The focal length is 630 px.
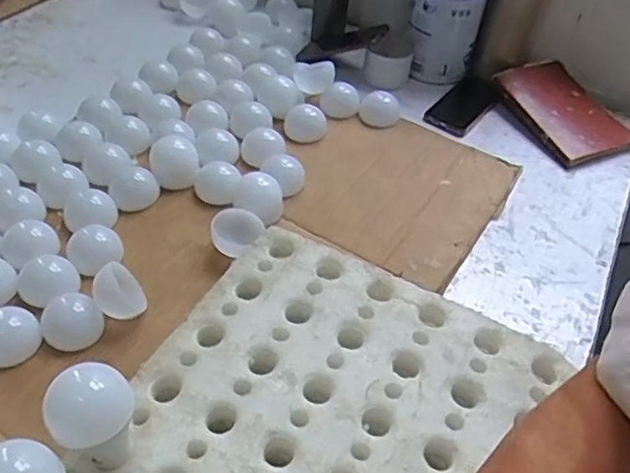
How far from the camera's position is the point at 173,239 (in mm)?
813

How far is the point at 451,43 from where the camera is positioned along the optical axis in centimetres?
107.5

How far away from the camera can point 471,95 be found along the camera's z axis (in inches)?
44.80

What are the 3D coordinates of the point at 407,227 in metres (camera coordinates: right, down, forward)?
(0.126, -0.012, 0.861)

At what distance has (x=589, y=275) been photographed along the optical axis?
0.840 m

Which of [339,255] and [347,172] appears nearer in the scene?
[339,255]

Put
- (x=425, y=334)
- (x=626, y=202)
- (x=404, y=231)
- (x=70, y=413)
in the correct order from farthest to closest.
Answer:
(x=626, y=202) → (x=404, y=231) → (x=425, y=334) → (x=70, y=413)

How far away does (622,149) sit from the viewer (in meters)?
1.010

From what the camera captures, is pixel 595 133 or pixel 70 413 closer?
pixel 70 413

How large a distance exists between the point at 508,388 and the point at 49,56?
36.49 inches

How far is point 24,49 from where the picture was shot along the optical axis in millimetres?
1096

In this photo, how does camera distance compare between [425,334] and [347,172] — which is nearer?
[425,334]

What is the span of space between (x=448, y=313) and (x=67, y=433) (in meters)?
0.394

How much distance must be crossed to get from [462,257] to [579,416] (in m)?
0.452

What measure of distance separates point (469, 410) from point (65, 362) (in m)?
0.422

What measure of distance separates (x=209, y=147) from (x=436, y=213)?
0.337 meters

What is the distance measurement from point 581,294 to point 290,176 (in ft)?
1.362

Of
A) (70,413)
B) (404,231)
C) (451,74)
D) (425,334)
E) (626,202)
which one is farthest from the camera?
(451,74)

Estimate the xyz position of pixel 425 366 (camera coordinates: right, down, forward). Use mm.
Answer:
(108, 127, 621)

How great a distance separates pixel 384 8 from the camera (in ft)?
3.882

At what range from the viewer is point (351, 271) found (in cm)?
69.9

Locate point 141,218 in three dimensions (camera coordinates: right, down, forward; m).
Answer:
(-0.232, -0.024, 0.840)

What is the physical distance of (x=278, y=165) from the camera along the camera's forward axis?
35.07 inches
